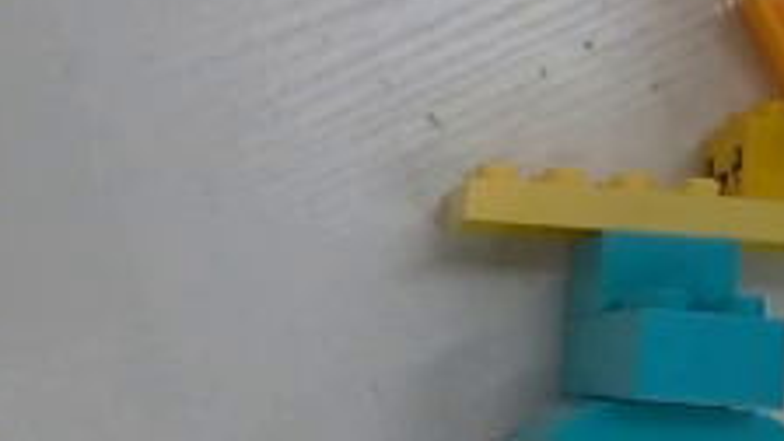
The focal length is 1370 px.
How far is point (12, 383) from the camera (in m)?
0.35
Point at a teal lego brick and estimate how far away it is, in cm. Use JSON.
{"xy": [677, 358], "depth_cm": 28.1}
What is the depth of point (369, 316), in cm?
34.4
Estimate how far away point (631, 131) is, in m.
0.34
